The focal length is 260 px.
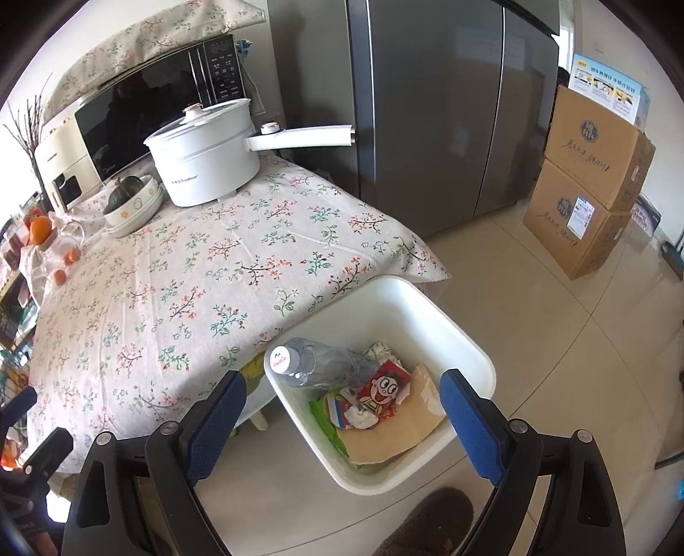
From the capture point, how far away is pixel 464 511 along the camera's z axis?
31.3 cm

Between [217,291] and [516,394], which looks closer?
[217,291]

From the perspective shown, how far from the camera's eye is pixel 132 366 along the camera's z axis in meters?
0.247

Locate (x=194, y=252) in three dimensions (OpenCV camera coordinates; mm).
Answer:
(-238, -77, 366)

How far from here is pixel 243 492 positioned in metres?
0.405

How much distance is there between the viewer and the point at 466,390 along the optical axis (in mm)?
90

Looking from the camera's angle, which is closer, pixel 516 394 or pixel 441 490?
pixel 441 490

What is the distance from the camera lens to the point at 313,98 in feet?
1.814

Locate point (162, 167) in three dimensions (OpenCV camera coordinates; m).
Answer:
(-0.350, -0.257, 0.371)

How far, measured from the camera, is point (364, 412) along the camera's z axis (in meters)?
0.381

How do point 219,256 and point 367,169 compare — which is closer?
point 219,256

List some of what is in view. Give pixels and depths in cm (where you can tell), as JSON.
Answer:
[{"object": "white plastic bin", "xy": [464, 338], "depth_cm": 30.0}, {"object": "clear plastic bottle", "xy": [312, 364]}, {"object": "red can", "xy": [381, 396], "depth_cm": 38.6}]

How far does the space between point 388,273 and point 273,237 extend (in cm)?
17.2

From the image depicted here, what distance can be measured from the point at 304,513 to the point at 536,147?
133.0cm

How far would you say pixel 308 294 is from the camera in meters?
0.293

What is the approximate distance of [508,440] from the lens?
0.062 metres

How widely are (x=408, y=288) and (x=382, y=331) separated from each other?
0.112 m

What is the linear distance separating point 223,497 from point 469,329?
2.248ft
